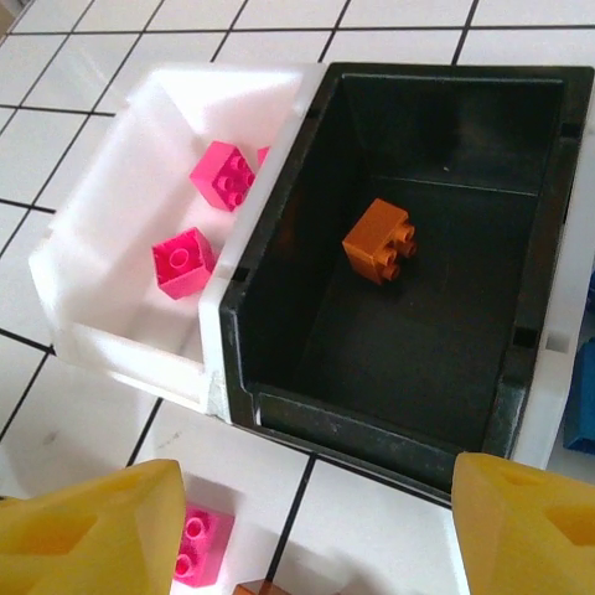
**Question:** If the pink lego near (182, 257) were knocked directly away from the orange lego near (381, 238), would it slide toward the left or right edge of the picture?
**Answer:** Left

**Question:** If the gripper shifted slightly right, as seen from its camera, would its distance to the pink lego near (182, 257) become smaller or larger?
**Answer:** Larger

**Question:** With sorted(objs, key=lambda o: -o.x), would the black container near (402, 374) appear after or before a detection at the image's centre column?
**Answer:** Before

